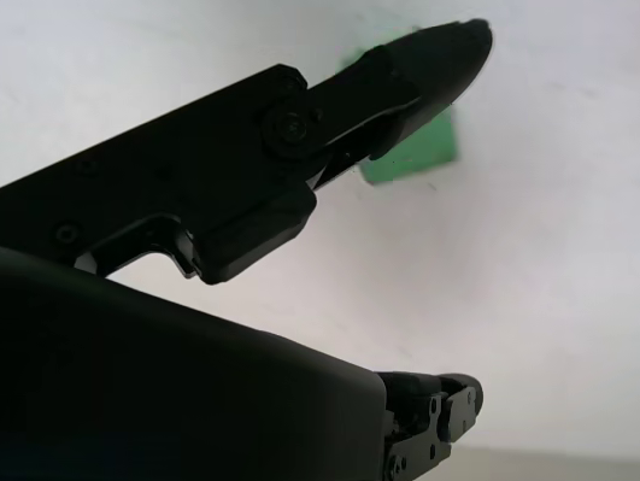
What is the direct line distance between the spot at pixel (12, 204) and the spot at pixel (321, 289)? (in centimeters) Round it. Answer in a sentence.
The actual distance between the spot at pixel (12, 204) and the spot at pixel (321, 289) is close to 35 cm.
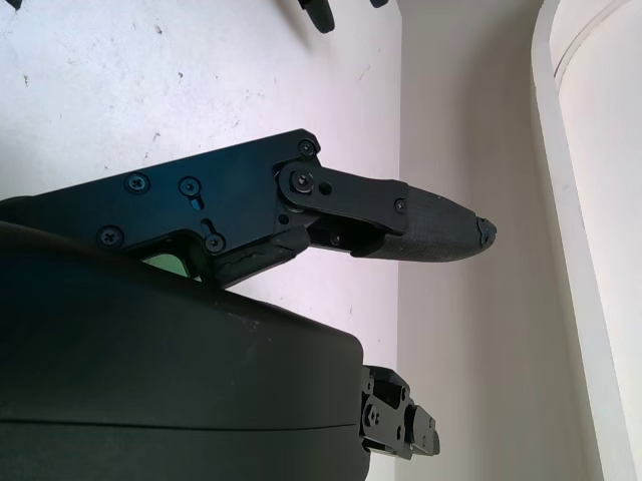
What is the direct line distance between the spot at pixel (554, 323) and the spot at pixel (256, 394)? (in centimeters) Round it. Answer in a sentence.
The actual distance between the spot at pixel (554, 323) and the spot at pixel (256, 394) is close to 71 cm.
